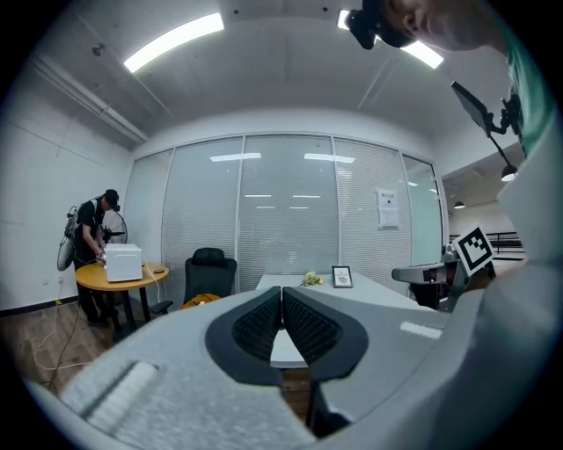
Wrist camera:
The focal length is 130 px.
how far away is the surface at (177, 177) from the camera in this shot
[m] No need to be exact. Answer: 1.5 m
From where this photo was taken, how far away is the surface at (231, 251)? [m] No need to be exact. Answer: 1.4 m
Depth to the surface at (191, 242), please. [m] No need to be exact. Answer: 1.4 m
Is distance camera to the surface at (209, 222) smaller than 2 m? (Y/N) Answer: Y
